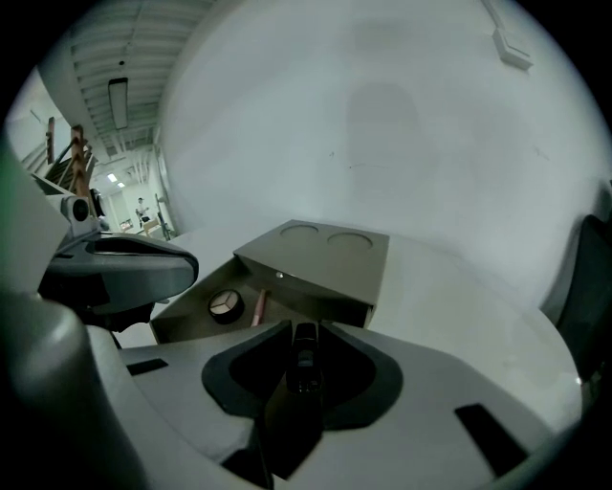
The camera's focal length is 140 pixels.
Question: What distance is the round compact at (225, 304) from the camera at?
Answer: 0.182 meters.

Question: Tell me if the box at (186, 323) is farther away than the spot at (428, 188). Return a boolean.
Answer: False

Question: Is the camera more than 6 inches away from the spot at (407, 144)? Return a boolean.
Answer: True

